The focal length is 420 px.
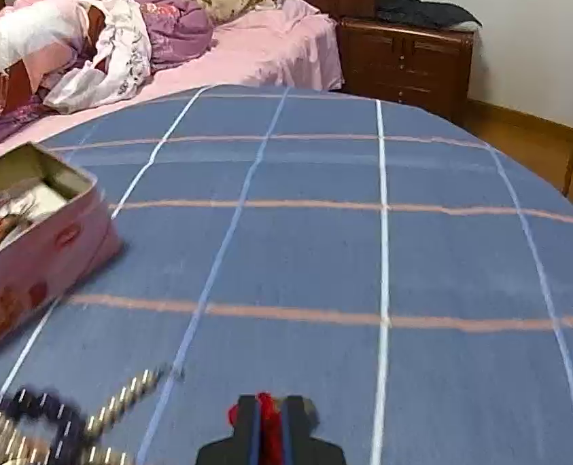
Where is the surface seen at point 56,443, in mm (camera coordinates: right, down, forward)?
(-92, 81, 132)

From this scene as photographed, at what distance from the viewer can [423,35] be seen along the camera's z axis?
138.5 cm

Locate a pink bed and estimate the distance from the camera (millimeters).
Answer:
(242,56), 1142 millimeters

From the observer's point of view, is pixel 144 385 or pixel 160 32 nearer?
pixel 144 385

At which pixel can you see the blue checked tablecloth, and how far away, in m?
[412,261], 0.220 m

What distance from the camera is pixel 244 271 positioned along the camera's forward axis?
223 mm

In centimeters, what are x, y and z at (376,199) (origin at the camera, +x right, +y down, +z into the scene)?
(5.8, -2.2, 26.4)

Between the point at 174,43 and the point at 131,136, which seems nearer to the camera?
the point at 131,136

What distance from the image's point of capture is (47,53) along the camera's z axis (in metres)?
0.857

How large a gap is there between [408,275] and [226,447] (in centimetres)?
15.0

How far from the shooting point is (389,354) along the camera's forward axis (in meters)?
0.175

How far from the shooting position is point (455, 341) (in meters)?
0.176

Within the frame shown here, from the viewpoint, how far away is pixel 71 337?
194 mm

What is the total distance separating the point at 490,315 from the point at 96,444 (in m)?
0.192

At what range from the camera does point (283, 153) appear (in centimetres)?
31.6

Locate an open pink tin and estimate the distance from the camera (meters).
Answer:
(17,280), 0.194 meters

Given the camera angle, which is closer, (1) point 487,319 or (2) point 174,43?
(1) point 487,319

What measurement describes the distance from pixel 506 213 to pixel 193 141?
248mm

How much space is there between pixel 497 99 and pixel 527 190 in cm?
183.7

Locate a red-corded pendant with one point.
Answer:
[272, 437]

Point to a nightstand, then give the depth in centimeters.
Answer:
(406, 56), 146.0 centimeters

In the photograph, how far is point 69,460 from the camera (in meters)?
0.128
